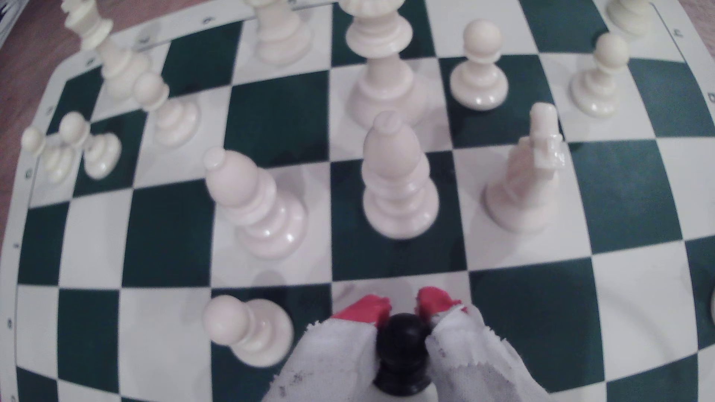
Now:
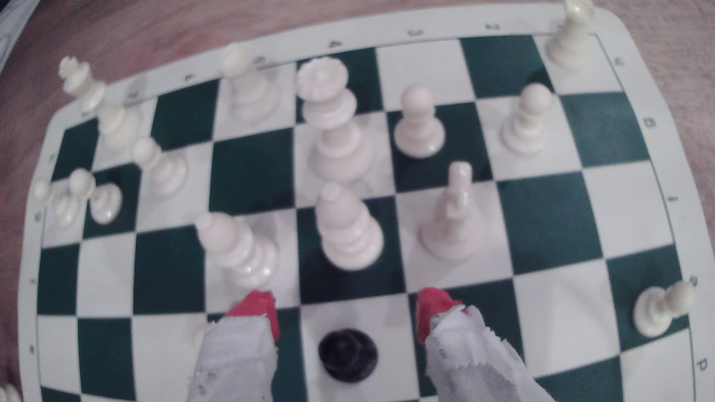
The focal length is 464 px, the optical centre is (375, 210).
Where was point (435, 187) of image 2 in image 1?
[500, 144]
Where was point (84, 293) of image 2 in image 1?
[69, 260]
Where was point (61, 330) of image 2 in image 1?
[40, 303]
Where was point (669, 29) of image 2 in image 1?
out of view
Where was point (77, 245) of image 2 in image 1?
[66, 203]
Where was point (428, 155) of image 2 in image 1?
[489, 107]
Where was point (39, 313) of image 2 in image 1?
[20, 282]
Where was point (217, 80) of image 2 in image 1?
[240, 22]
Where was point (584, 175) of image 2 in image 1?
[658, 145]
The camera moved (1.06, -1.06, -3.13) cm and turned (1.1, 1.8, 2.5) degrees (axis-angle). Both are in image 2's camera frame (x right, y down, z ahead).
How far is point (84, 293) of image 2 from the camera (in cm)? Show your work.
In image 1: (69, 260)
Lens distortion: too large to triangulate
Estimated depth ≈ 16.4 cm
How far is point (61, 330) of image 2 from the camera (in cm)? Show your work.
In image 1: (40, 303)
Lens distortion: too large to triangulate
Estimated depth ≈ 15.8 cm
